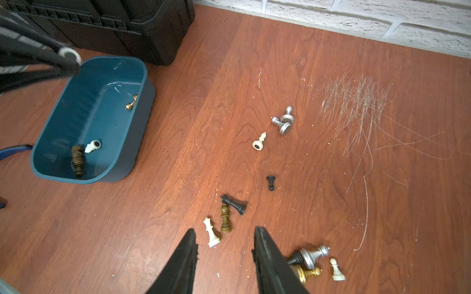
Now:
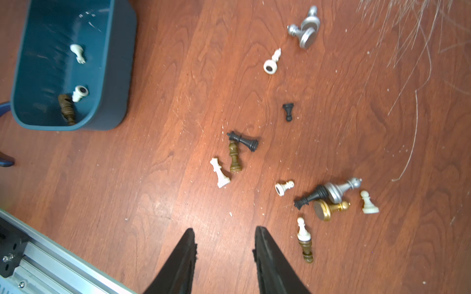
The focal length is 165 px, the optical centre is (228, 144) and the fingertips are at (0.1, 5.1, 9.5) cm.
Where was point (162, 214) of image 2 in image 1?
[151, 271]
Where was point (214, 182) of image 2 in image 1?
[205, 241]
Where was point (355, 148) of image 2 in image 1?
[324, 219]
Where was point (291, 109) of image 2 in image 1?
[273, 180]
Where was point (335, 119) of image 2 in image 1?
[307, 192]
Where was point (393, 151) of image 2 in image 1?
[352, 223]
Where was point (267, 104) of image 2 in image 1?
[254, 174]
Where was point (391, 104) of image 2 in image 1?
[348, 185]
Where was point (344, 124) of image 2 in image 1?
[314, 197]
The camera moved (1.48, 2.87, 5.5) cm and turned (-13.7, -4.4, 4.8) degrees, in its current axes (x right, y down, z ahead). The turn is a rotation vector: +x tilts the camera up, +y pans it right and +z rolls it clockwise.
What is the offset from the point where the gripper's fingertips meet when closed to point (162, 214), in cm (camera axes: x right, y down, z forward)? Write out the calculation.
Same point in image 1: (151, 271)
Lens distortion: small, but non-square pixels can throw off triangulation
Estimated depth ≈ 25.8 cm
Right of the camera ≈ -10.2 cm
Down from the camera ≈ 10.1 cm
Offset = (right, down, depth) − fingertips = (-10.2, 10.1, 25.8) − (0.1, 5.1, 9.5) = (-10.3, 5.0, 16.3) cm
Between the fingers? no
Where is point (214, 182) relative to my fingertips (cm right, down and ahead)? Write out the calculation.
Same point in image 1: (205, 241)
Lens distortion: small, but non-square pixels can throw off triangulation
Estimated depth ≈ 24.9 cm
Right of the camera ≈ -2.1 cm
Down from the camera ≈ 5.3 cm
Offset = (right, down, depth) − fingertips = (-2.1, 5.3, 24.9) − (0.1, 5.1, 9.5) = (-2.2, 0.2, 15.4) cm
Between the fingers? no
